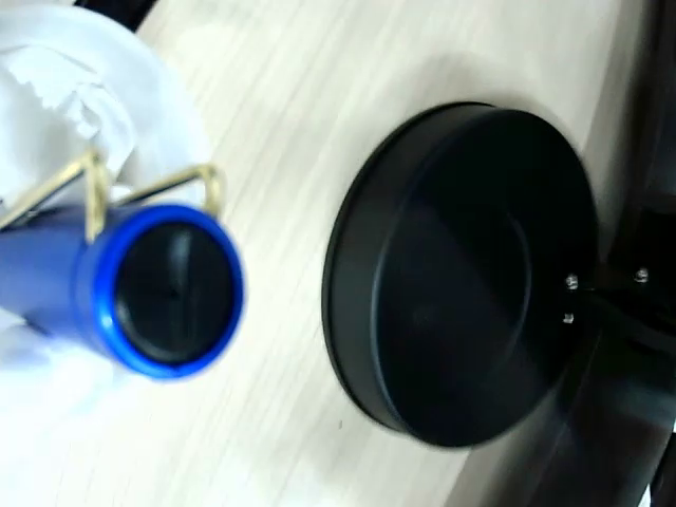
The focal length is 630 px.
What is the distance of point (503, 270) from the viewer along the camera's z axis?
290 mm

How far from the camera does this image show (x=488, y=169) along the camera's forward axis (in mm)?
263

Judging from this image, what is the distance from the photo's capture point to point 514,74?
28.7cm

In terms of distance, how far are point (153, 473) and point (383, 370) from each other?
9.6 cm

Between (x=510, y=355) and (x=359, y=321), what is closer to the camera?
(x=359, y=321)

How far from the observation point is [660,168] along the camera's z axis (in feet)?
1.009

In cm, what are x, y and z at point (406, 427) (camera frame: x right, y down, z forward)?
(1.6, 6.4, 24.6)

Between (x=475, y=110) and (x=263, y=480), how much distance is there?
0.171 metres

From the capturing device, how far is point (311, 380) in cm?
23.8

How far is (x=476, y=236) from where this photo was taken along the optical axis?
27.4 cm

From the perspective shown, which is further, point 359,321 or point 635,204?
point 635,204

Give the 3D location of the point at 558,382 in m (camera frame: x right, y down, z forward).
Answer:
(0.099, 0.060, 0.310)

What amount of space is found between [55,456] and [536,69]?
0.917ft

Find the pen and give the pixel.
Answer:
(160, 290)

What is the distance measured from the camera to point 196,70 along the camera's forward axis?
7.42 inches

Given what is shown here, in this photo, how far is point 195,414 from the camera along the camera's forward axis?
0.209 meters

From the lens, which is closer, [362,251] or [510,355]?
[362,251]
